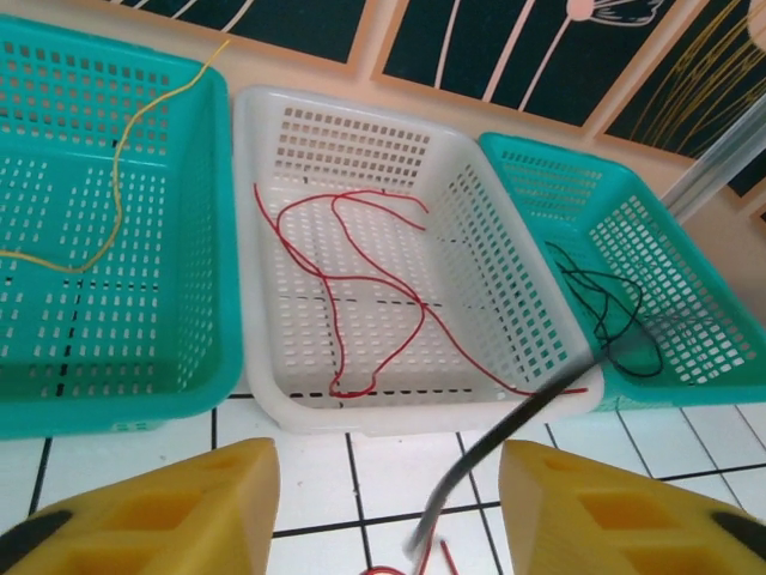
Query: Is the white basket at [358, 413] at a distance of less than 80 millimetres from the tips of the gripper fingers?
Result: No.
